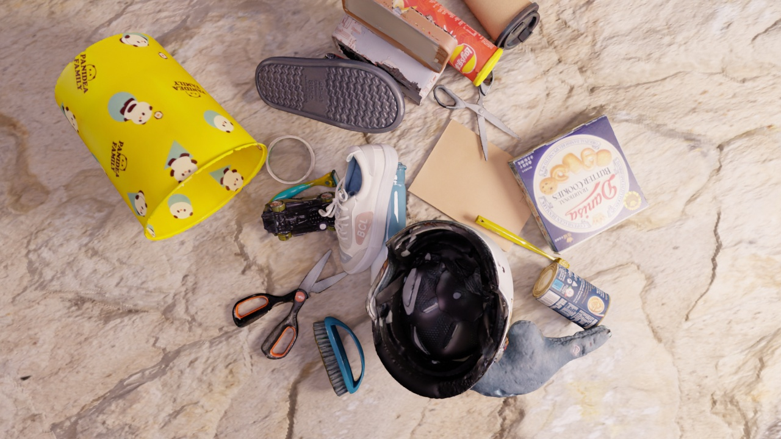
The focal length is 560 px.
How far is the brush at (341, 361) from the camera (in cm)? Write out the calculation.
Edges: (326, 316), (354, 392)
Real size across the line of sight ≈ 14.2 cm
Apparent size = √((354 - 326)² + (392 - 316)²) = 81 px
Depth = focal length × real size / apparent size = 560 × 14.2 / 81 = 98.2 cm
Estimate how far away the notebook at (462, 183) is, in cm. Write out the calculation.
Edges: (428, 155), (529, 217)
Real size across the line of sight ≈ 20.9 cm
Apparent size = √((529 - 428)² + (217 - 155)²) = 119 px
Depth = focal length × real size / apparent size = 560 × 20.9 / 119 = 98.4 cm
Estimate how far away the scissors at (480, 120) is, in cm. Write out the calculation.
Edges: (433, 89), (518, 137)
Real size across the line of sight ≈ 17.0 cm
Apparent size = √((518 - 433)² + (137 - 89)²) = 98 px
Depth = focal length × real size / apparent size = 560 × 17.0 / 98 = 97.1 cm
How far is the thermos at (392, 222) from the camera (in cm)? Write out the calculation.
Edges: (403, 165), (373, 281)
Real size across the line of sight ≈ 20.8 cm
Apparent size = √((403 - 373)² + (281 - 165)²) = 120 px
Depth = focal length × real size / apparent size = 560 × 20.8 / 120 = 97.1 cm
